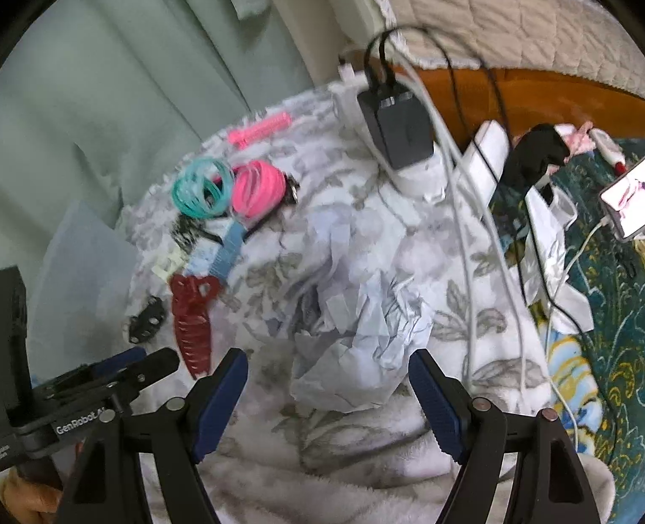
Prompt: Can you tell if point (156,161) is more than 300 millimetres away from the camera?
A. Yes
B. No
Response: A

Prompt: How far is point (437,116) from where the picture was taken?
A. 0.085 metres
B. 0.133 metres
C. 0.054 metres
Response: B

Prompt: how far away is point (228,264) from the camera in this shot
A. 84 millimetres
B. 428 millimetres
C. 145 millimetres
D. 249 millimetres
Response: D

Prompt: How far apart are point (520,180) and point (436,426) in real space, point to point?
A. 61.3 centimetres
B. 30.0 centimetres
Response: B

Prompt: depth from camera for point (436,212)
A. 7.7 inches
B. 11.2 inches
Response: A

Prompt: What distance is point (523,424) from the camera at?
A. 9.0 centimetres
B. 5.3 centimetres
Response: B

